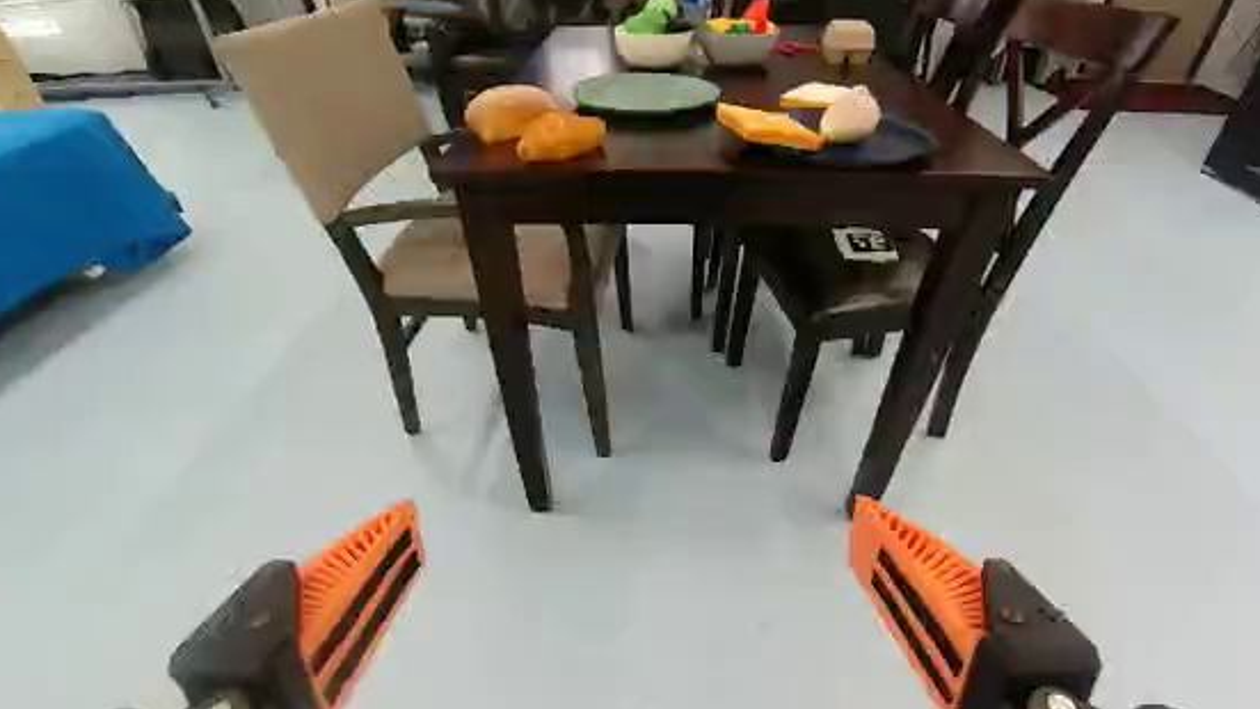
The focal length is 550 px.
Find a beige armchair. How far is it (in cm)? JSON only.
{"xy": [323, 76], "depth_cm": 93.1}
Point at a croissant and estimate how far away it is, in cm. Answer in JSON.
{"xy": [561, 133], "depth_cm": 68.8}
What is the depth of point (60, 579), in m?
1.067
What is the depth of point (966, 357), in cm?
115.9
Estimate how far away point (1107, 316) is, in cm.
174.5
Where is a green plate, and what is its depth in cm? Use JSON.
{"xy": [623, 92], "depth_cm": 92.9}
